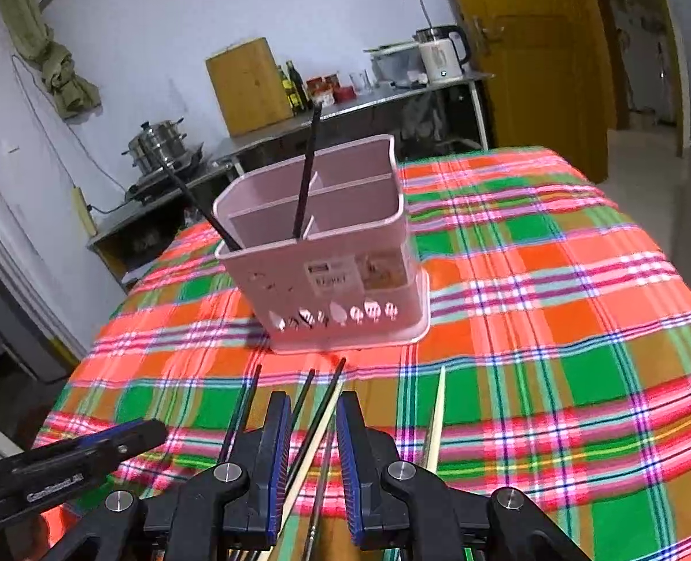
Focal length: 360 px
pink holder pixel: <331, 250>
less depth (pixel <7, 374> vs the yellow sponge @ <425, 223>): not visible
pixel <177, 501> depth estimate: 6cm
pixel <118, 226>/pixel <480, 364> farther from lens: pixel <118, 226>
